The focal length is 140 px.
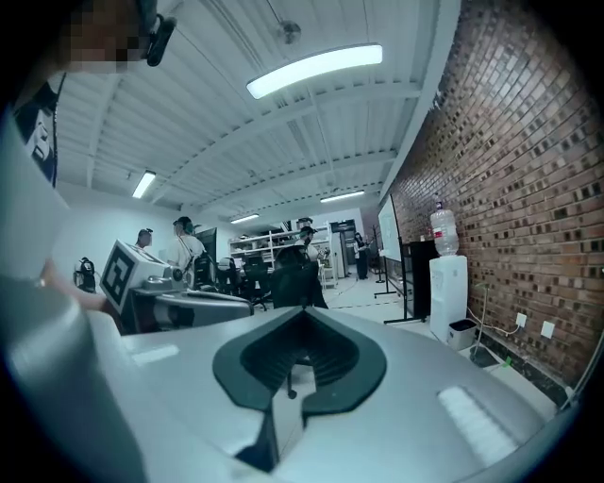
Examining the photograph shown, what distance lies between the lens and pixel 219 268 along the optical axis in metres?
3.001

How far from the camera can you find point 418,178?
1731mm

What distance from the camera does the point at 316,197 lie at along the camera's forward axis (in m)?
4.343

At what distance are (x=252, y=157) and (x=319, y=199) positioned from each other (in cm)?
247.8

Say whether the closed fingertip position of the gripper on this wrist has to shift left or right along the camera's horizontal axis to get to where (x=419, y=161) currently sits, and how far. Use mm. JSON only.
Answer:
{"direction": "right", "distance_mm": 1649}

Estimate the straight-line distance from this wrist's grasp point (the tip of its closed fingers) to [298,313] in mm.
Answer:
11

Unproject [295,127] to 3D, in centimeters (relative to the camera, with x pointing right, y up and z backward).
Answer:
(-14.1, 160.8, -181.7)

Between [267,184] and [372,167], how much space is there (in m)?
2.531

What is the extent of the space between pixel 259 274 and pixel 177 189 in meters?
2.816

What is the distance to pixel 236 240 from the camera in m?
4.194

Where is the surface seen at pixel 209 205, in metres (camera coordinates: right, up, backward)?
(-2.728, 0.880, -3.587)

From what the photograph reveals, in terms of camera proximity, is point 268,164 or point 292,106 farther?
point 268,164

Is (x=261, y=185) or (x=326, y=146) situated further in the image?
(x=261, y=185)

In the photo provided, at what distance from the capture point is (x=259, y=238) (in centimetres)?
428.6

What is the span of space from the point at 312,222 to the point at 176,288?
4.569m

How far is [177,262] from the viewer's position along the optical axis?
1.053 m

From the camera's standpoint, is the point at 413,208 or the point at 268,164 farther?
the point at 268,164

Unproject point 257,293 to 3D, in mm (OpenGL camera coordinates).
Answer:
(-1021, -1232, -2811)

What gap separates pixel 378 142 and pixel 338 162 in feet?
2.907

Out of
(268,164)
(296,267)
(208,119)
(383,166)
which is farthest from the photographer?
(383,166)

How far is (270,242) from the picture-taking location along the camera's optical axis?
4288 millimetres

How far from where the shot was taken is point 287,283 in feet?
3.207

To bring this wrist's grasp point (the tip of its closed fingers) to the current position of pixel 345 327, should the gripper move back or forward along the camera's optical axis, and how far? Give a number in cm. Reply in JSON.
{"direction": "back", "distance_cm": 3.6}

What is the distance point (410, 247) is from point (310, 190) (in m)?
3.040

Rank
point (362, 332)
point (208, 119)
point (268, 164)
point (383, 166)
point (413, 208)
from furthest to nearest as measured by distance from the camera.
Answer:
point (383, 166) → point (268, 164) → point (413, 208) → point (208, 119) → point (362, 332)

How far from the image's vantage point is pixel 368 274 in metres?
4.450

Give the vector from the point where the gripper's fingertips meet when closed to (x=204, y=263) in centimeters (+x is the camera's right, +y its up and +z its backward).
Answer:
(-99.3, -22.3, -111.9)
